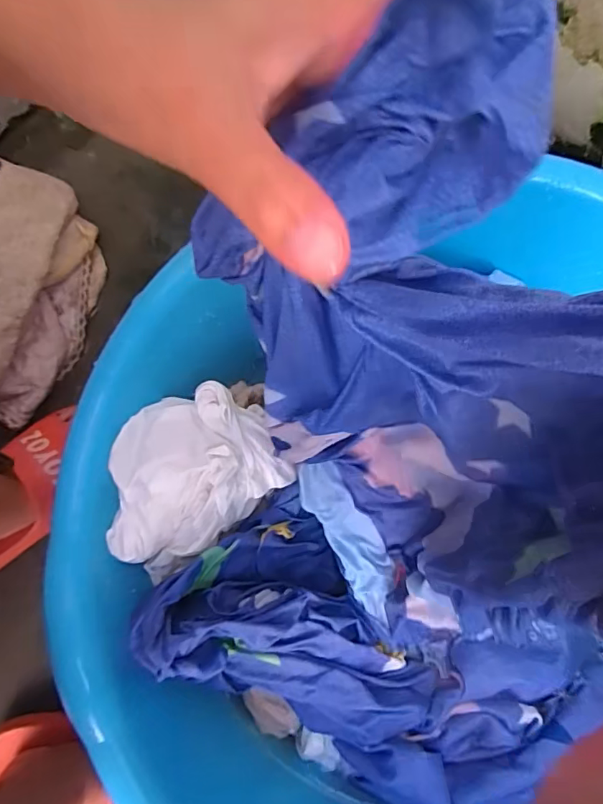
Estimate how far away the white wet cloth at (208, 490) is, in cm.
37.0
